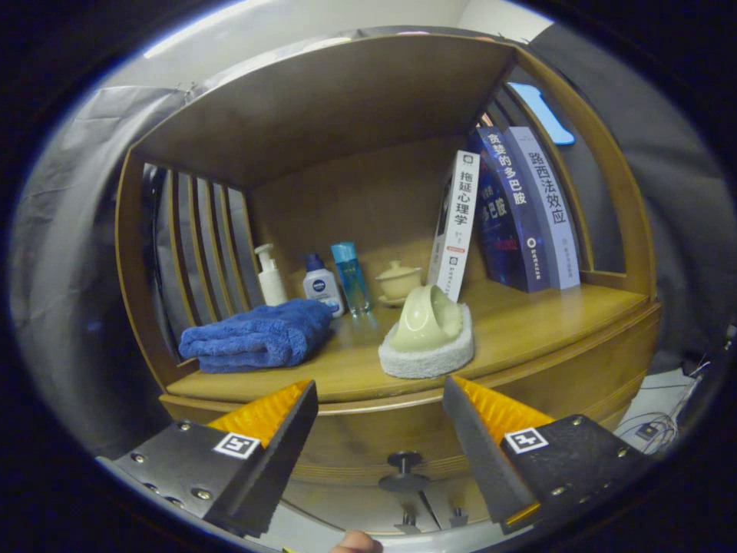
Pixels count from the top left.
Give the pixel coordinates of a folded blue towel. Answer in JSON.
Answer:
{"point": [258, 339]}
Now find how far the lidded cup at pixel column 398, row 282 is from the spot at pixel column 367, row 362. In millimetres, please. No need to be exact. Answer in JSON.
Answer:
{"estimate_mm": 203}
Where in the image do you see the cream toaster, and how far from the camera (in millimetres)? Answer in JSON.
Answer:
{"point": null, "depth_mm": null}
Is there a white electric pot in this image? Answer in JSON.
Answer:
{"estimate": false}
